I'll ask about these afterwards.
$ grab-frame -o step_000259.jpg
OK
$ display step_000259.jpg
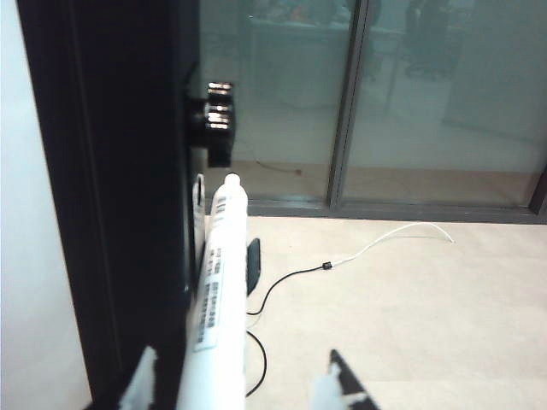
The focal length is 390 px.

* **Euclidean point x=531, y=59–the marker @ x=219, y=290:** 1.86 m
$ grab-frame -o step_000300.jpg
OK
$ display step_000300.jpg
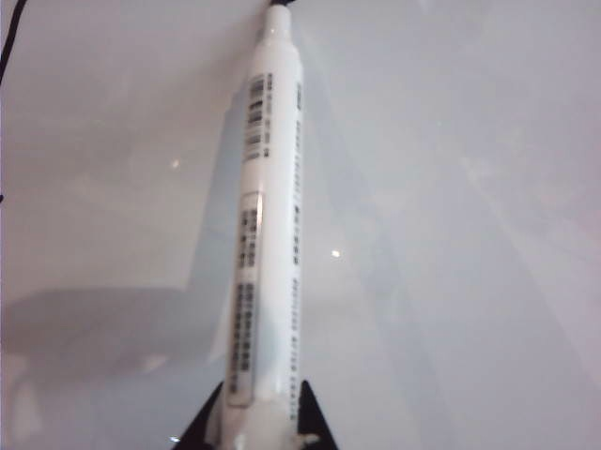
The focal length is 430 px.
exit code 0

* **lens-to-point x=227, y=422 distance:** 0.08 m
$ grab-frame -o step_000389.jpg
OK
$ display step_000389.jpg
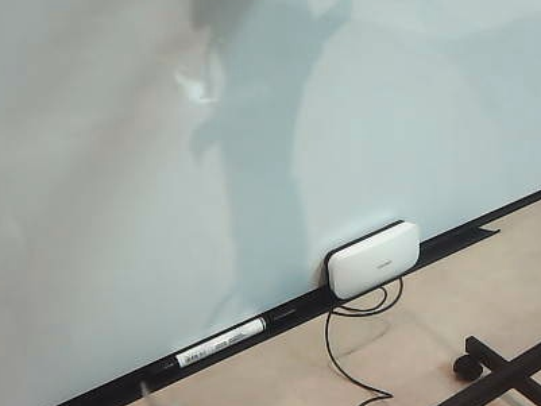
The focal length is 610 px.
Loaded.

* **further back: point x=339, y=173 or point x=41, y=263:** Point x=339, y=173
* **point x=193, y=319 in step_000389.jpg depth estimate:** 0.66 m
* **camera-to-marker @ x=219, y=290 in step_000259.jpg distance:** 0.11 m
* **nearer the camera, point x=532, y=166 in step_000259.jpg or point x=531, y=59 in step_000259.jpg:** Point x=531, y=59 in step_000259.jpg
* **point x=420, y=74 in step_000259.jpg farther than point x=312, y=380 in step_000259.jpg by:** 0.46 m
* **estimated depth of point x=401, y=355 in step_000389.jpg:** 1.55 m
